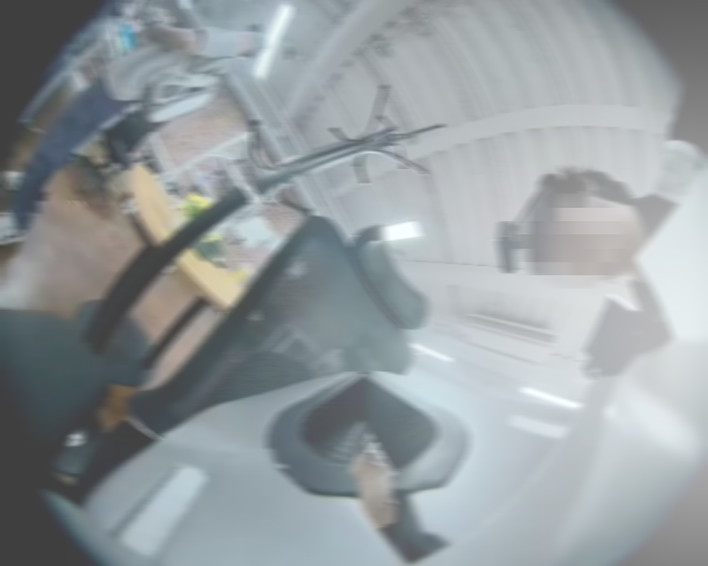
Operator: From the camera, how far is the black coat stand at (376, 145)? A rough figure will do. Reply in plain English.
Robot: It's roughly 0.4 m from the lens.
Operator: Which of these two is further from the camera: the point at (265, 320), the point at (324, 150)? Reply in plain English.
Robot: Looks like the point at (324, 150).
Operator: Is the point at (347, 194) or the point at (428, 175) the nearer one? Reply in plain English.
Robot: That would be the point at (428, 175).
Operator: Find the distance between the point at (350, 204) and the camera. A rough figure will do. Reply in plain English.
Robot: Looks like 2.4 m.
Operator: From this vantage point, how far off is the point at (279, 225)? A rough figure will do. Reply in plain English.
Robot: The camera is 2.3 m from the point at (279, 225).
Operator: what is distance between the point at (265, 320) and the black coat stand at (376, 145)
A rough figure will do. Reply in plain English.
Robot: I'd say 0.5 m.
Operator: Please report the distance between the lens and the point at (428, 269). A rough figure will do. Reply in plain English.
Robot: I'd say 2.3 m.
